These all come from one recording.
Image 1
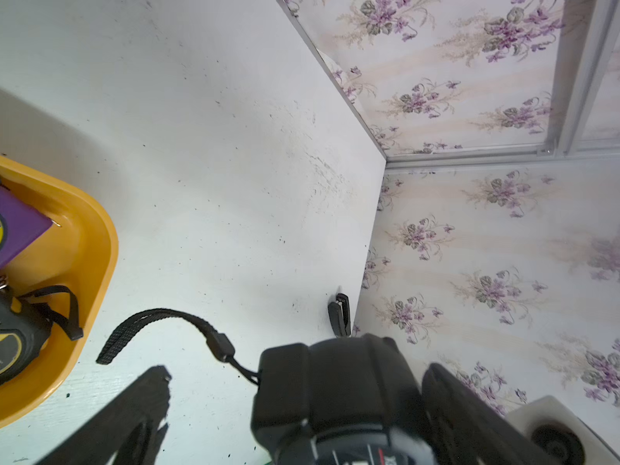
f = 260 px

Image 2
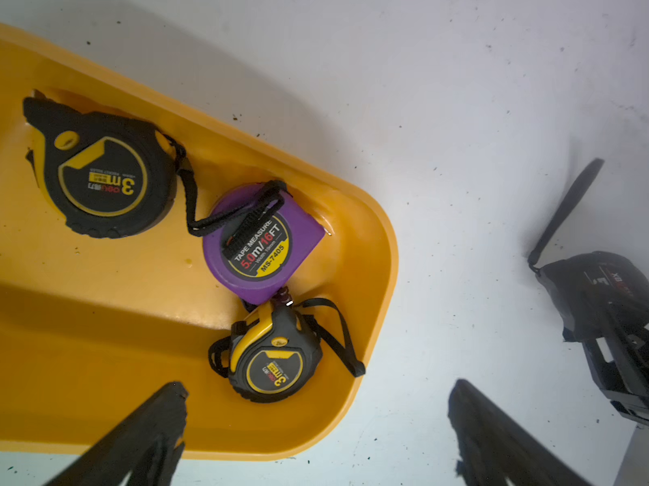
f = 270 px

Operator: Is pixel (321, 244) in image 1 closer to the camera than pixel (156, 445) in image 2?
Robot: no
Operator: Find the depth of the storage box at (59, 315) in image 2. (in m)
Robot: 0.170
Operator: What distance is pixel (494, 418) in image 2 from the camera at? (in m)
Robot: 0.076
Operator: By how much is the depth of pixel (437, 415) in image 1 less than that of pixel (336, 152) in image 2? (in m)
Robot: 0.126
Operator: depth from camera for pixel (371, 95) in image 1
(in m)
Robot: 0.617
